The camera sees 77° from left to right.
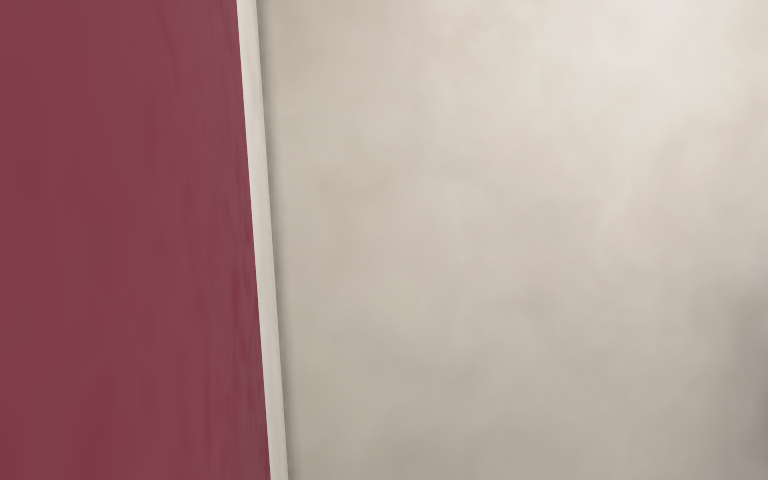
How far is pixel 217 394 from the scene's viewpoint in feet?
0.690

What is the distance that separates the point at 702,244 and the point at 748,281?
0.228 m

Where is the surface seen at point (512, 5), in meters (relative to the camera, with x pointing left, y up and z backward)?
(-0.382, 0.697, -1.445)

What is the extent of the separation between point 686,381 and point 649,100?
0.957m

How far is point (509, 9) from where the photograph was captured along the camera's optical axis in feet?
4.739

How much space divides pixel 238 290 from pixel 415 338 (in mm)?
1264

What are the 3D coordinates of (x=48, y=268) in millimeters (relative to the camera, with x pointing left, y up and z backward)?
(57, -5, -82)

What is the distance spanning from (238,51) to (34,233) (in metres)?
0.304

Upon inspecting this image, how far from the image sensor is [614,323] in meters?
1.603

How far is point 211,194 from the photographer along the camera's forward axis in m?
0.222

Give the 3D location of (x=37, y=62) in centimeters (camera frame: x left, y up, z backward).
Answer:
(5.9, 3.0, -8.2)

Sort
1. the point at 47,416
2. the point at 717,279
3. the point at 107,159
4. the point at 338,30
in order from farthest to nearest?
the point at 717,279 > the point at 338,30 > the point at 107,159 > the point at 47,416

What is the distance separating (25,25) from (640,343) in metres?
1.837

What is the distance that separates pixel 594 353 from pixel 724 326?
1.591 ft

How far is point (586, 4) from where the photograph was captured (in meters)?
1.479

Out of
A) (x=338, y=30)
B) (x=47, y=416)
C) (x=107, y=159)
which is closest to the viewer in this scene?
(x=47, y=416)

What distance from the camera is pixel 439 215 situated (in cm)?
147.6

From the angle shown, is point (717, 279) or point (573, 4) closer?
point (573, 4)

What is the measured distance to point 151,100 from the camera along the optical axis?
0.469 feet

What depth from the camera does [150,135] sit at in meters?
0.140

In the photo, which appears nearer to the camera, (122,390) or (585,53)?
(122,390)

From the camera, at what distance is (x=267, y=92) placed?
136.5cm

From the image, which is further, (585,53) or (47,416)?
(585,53)
